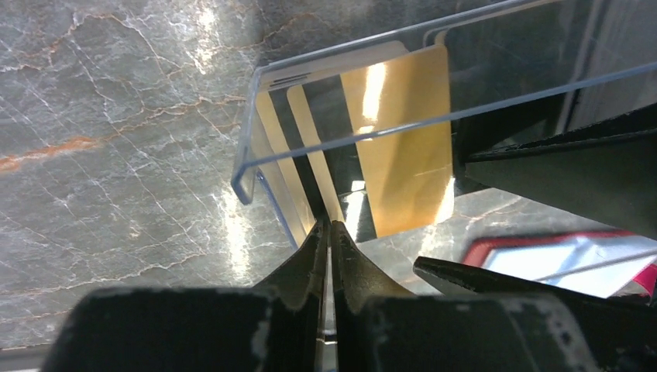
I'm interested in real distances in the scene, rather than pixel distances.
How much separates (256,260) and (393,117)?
12.2cm

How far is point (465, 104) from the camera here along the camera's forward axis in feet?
0.47

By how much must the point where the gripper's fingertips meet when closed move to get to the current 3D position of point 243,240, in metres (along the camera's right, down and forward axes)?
(-0.049, 0.012, 0.039)

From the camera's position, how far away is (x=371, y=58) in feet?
0.41

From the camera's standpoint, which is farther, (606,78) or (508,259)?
(508,259)

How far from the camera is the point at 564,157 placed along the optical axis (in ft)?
0.38

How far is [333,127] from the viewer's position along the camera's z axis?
0.13 m

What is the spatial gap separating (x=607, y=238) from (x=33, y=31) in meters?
0.33

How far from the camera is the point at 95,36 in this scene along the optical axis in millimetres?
112

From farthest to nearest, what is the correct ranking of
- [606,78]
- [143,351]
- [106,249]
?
[106,249], [606,78], [143,351]

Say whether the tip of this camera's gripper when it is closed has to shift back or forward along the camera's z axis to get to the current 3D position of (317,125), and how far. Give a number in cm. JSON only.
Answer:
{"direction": "back", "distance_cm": 2.1}

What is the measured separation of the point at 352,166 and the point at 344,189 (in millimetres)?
12

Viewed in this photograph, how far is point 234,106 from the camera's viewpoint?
135mm

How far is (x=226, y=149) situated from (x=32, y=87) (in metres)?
0.07

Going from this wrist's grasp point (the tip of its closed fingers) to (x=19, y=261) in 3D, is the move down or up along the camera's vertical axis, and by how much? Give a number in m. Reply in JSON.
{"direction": "down", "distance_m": 0.021}

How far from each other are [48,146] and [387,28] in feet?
0.47

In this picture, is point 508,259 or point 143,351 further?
point 508,259

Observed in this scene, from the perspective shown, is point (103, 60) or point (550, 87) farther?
point (550, 87)

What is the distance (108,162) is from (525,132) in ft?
0.62

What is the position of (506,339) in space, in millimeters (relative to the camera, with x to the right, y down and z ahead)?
(16, 14, 31)

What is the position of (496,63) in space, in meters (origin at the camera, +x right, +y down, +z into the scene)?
(0.066, -0.050, 0.136)

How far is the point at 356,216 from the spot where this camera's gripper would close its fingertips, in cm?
1.6

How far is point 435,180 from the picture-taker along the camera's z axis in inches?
5.95

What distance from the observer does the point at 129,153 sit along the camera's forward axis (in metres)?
0.14

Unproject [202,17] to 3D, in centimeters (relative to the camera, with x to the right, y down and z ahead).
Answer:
(-4.4, -5.8, 11.3)

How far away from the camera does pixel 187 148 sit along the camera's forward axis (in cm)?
14.5

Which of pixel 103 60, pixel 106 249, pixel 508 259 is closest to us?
pixel 103 60
